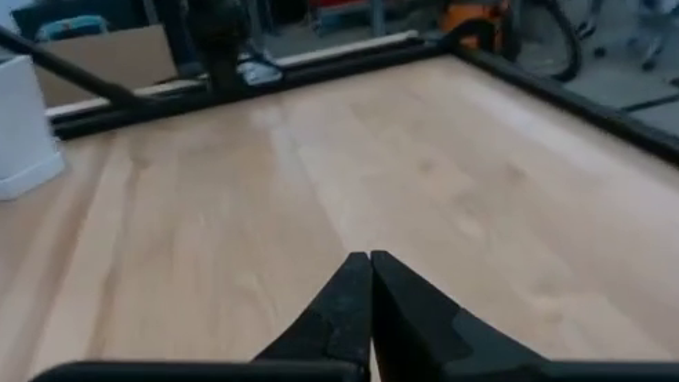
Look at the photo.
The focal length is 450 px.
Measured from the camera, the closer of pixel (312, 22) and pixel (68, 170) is pixel (68, 170).
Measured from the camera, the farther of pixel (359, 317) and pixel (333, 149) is pixel (333, 149).
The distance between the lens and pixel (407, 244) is thirty-five centimetres.
